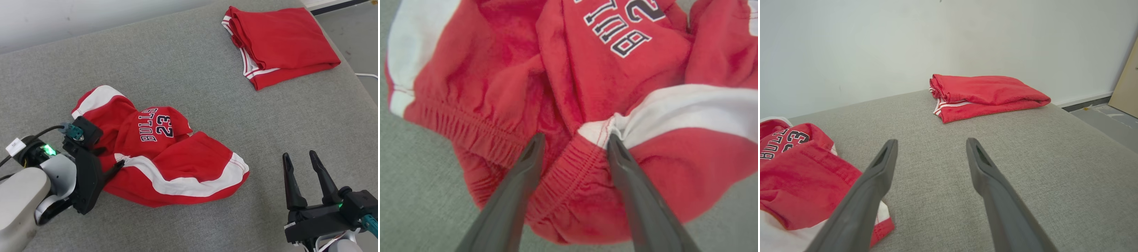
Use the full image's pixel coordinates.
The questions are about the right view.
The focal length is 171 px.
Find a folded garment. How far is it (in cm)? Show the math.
Position in the image: (987, 92)
Endpoints: (935, 98), (1050, 101)
Size in pixels = √((1050 − 935)² + (101 − 98)²) = 115 px
Physical size ≈ 22.5 cm
Distance from the camera = focal length × physical size / size in pixels = 171 × 22.5 / 115 = 33.5 cm
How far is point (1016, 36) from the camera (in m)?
0.607
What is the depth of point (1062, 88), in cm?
77.1
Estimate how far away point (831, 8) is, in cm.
45.7
